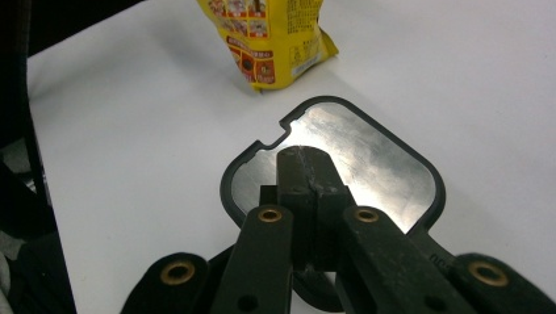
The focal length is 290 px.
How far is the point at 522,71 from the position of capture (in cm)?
23.8

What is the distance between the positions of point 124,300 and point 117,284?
1.3cm

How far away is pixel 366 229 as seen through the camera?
0.067 m

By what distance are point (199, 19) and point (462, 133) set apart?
12.67 inches

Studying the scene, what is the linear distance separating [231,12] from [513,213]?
0.239 metres

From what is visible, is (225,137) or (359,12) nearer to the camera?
(225,137)

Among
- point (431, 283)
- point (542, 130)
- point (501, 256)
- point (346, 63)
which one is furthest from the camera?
point (346, 63)

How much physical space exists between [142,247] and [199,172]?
7.1cm

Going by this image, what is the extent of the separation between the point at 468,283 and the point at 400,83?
23.3 cm

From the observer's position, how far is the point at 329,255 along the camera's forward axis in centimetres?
8.2

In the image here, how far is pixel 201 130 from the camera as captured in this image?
10.45 inches

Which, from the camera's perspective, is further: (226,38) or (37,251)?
(37,251)

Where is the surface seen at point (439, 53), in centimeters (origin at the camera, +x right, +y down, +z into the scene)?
(15.1, -9.7, 26.5)

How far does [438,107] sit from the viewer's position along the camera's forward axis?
234 mm

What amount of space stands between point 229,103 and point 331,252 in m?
0.220

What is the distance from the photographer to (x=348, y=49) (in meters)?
0.290

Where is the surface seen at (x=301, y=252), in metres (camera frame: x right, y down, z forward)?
(0.007, 0.028, 0.083)

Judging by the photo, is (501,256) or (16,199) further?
(16,199)

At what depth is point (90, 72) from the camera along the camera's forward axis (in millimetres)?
340

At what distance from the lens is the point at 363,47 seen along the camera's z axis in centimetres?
28.7

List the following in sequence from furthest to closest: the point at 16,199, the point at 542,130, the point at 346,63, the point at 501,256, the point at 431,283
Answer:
the point at 16,199 > the point at 346,63 > the point at 542,130 > the point at 501,256 > the point at 431,283

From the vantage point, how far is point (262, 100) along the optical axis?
0.273m

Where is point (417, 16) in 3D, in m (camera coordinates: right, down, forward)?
(0.146, -0.148, 0.298)
